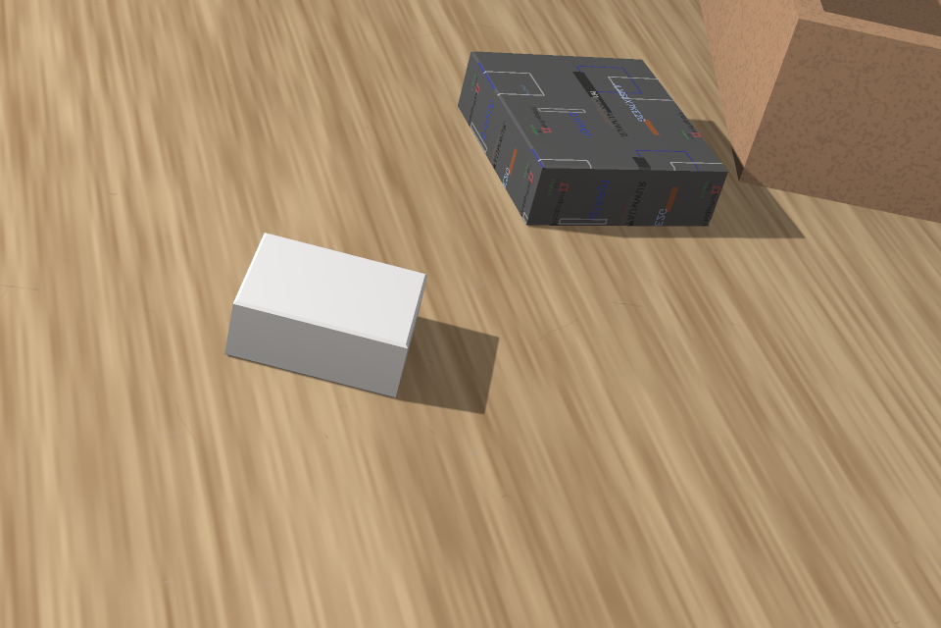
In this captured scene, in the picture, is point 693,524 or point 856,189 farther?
point 856,189

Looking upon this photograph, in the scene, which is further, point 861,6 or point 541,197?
point 861,6

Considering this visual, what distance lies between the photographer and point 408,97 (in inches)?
26.55

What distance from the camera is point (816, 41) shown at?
0.641m

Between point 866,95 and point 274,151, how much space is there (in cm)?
23.5

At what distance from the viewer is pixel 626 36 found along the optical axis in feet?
2.522

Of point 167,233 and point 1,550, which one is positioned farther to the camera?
point 167,233

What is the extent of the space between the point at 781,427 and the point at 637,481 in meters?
0.066

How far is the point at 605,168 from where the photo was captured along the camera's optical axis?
608 mm

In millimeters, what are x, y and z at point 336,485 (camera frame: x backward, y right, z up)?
(-476, -39, -49)

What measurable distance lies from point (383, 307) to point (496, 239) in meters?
0.097

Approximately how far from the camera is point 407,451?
0.495 metres

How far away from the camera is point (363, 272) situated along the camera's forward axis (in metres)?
0.528

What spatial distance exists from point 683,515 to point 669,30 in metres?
0.347

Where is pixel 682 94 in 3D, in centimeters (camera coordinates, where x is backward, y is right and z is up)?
(-73.2, 9.4, 9.7)

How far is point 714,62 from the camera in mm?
765

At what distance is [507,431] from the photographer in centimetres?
51.4

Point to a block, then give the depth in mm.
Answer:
[325, 315], 505 mm
